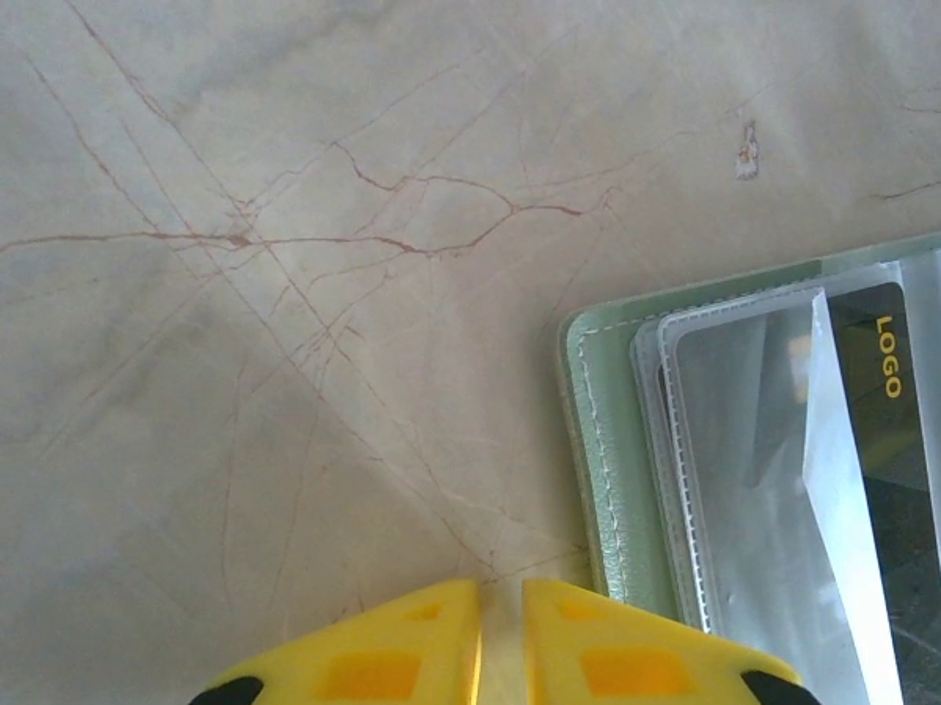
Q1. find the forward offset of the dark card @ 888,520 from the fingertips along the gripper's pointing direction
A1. approx. 2.1 centimeters

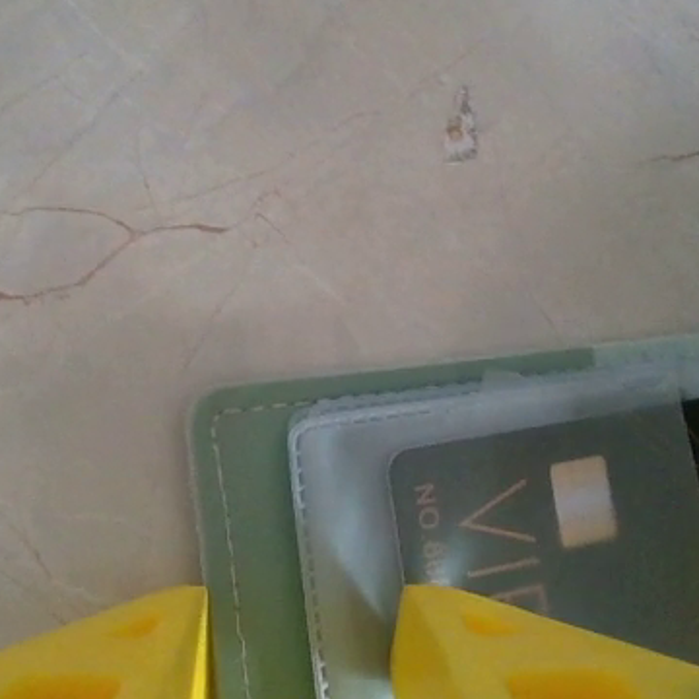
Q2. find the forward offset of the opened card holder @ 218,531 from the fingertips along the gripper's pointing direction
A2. approx. 0.9 centimeters

